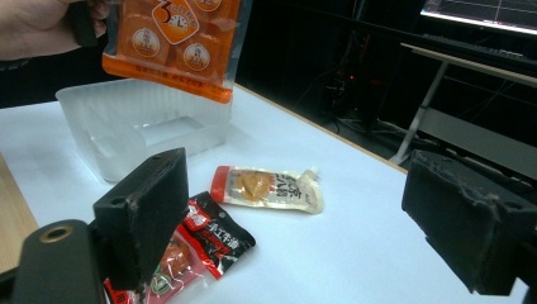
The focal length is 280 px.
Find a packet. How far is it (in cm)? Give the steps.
Pixel: (251, 186)
Opposite edges: (210, 188), (319, 190)
Size in pixels = √((319 − 210)² + (190 − 188)²) = 109 px
True size ≈ 16.1 cm
Distance from the camera = focal length × true size ÷ size in pixels = 280 × 16.1 ÷ 109 = 41.4 cm
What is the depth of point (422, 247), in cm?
36.7
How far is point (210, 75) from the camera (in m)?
0.375
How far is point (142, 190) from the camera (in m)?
0.068
